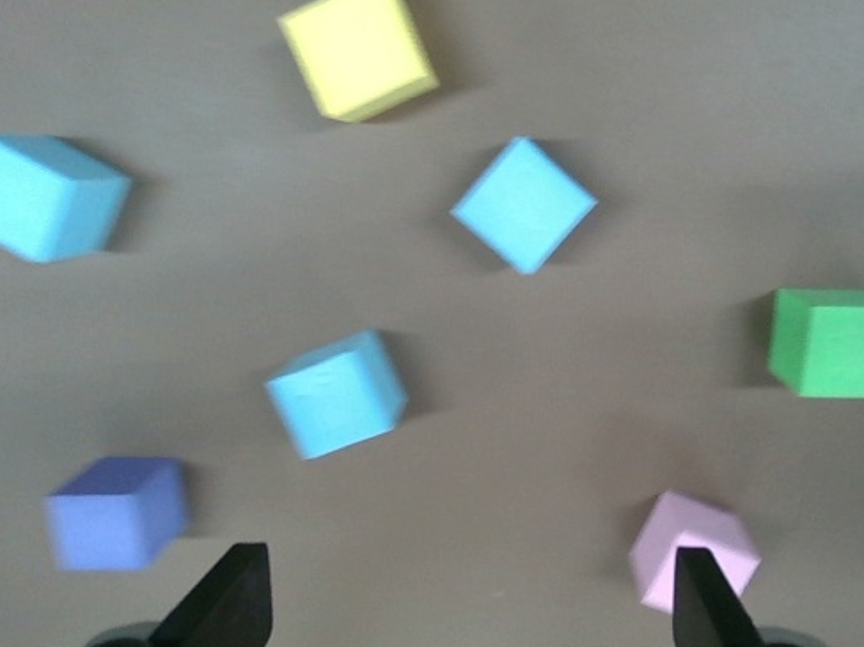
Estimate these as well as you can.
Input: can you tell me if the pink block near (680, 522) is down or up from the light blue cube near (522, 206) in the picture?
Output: down
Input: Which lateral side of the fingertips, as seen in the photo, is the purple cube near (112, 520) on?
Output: left
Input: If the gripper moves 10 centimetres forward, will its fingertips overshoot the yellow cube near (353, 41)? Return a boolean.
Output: false
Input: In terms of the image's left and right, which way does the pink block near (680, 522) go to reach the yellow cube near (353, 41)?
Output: left
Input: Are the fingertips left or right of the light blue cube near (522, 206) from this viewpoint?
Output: left
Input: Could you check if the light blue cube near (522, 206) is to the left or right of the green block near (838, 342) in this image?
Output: left
